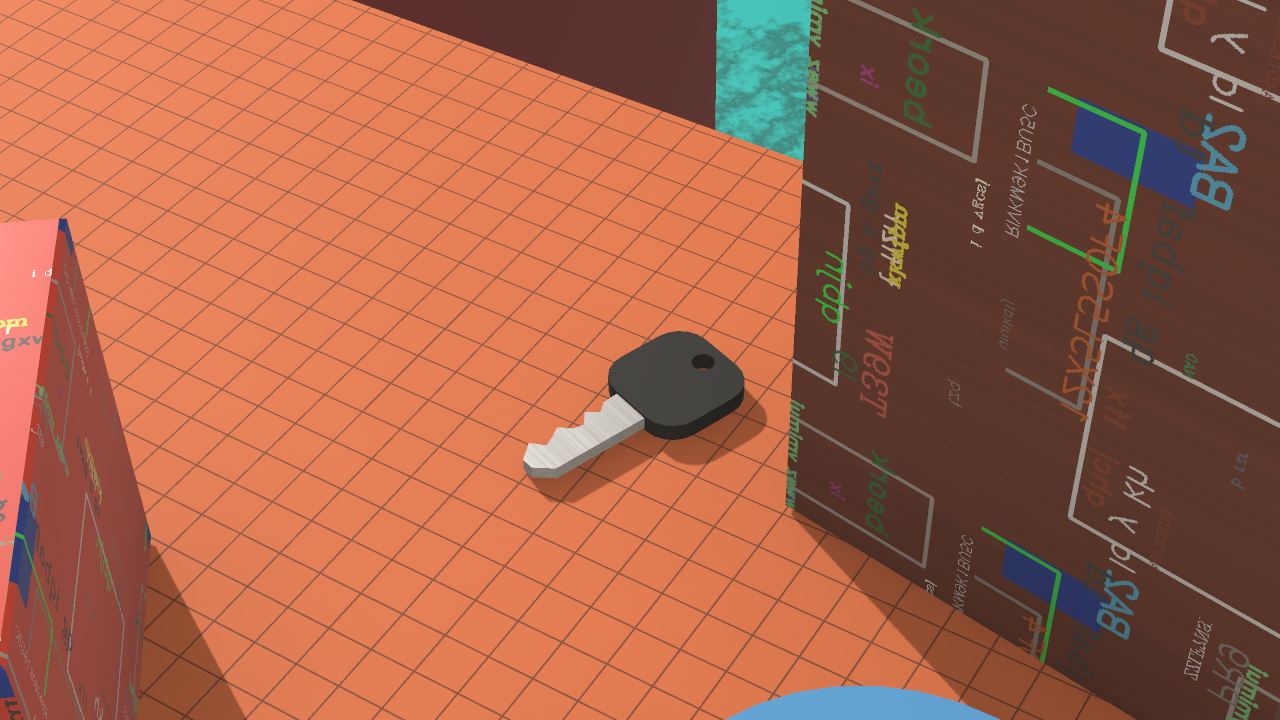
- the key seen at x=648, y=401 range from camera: 34.5 centimetres
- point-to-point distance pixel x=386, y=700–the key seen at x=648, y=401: 7.1 centimetres
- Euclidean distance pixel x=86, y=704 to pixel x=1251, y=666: 15.4 centimetres
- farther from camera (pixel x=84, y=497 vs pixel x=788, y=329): pixel x=788, y=329
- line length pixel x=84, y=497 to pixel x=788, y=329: 13.4 centimetres
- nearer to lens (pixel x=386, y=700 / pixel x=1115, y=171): pixel x=1115, y=171
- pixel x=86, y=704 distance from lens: 26.7 centimetres
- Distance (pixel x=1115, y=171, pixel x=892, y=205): 3.8 centimetres
